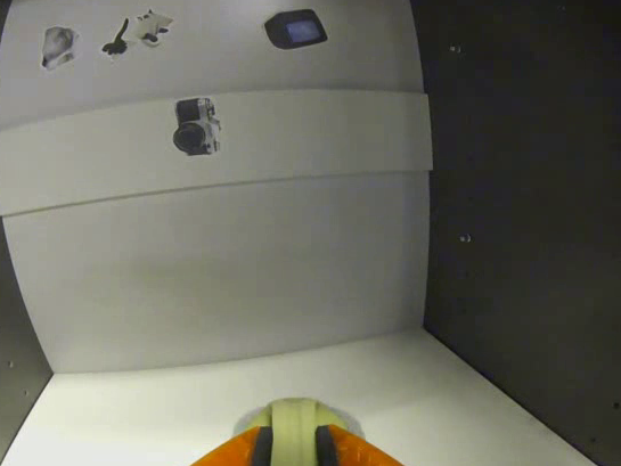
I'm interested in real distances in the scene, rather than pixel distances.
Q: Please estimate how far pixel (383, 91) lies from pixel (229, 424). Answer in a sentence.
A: It comes to 30.7 cm.
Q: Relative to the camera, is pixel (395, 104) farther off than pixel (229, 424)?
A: yes
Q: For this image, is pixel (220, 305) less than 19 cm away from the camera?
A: no
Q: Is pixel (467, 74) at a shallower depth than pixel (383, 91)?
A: yes
